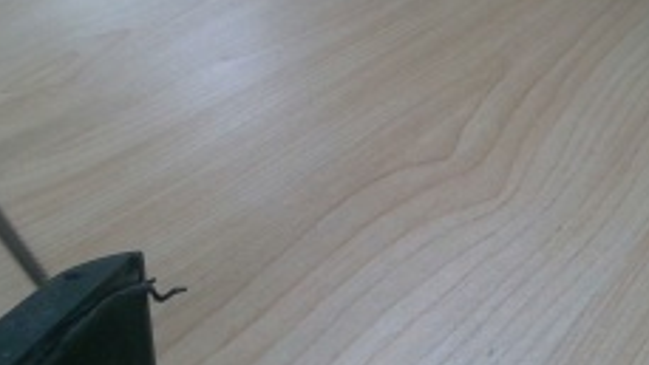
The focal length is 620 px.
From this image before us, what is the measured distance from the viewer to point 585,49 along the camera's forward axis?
0.277 m

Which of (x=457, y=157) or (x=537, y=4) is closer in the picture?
(x=457, y=157)

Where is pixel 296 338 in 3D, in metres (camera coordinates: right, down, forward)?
(-0.008, 0.047, 0.181)

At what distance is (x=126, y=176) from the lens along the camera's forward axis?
0.757ft

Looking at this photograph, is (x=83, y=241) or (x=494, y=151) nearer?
(x=83, y=241)

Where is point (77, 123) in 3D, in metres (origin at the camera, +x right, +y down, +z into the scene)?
(-0.097, -0.023, 0.253)

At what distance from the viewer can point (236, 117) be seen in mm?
251

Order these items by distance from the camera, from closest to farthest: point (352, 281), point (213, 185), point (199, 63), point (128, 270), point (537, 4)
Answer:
1. point (128, 270)
2. point (352, 281)
3. point (213, 185)
4. point (199, 63)
5. point (537, 4)

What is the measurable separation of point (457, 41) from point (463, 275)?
130mm

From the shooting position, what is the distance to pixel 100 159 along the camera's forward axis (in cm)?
23.8

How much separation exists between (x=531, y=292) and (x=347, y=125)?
0.323ft

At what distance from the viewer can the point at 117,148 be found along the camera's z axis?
0.241 metres

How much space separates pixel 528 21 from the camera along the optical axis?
0.293m

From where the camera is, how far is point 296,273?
0.198 metres

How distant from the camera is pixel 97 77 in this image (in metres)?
0.273

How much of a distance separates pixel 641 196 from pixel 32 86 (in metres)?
0.247

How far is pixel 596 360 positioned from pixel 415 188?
0.085 meters

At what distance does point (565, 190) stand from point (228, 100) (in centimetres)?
13.7

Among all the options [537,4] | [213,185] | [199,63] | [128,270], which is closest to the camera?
[128,270]

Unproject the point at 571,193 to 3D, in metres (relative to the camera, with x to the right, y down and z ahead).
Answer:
(0.089, 0.004, 0.216)

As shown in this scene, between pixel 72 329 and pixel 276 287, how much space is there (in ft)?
0.406

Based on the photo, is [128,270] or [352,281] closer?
[128,270]

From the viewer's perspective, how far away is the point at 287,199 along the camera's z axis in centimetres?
22.0
